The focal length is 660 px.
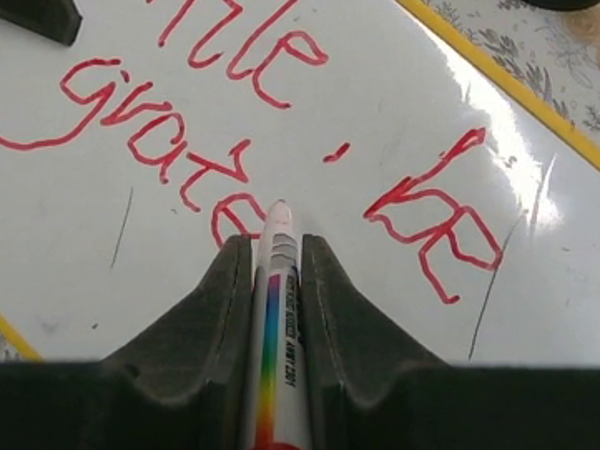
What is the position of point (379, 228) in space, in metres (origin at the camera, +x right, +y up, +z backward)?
(0.029, -0.001, -0.236)

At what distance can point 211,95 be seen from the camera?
24.4cm

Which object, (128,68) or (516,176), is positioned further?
(128,68)

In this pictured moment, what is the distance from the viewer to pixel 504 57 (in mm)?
476

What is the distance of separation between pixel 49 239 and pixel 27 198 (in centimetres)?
1.9

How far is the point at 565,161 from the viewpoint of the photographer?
0.224 meters

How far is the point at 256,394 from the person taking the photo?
0.307 feet

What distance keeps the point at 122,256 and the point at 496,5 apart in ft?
1.201

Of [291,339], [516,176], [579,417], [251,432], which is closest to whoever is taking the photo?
[579,417]

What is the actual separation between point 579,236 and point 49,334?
204mm

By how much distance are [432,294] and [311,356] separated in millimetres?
150

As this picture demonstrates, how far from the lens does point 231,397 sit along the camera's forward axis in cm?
8.1

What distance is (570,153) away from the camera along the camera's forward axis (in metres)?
0.223

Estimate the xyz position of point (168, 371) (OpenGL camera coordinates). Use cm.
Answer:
(-1.5, -1.7, -7.6)

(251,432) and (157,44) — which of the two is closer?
(251,432)

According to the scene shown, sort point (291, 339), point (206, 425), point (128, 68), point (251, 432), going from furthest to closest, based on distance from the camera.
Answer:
1. point (128, 68)
2. point (291, 339)
3. point (251, 432)
4. point (206, 425)

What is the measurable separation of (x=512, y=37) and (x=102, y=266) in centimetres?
36.2

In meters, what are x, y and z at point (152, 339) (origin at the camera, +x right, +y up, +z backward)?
(-0.020, -0.015, -0.089)

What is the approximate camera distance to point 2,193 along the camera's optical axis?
264mm

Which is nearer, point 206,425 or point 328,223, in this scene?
point 206,425

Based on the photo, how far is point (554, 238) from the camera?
22.6cm

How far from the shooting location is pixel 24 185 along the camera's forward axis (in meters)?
0.262

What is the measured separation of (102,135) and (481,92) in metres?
0.144
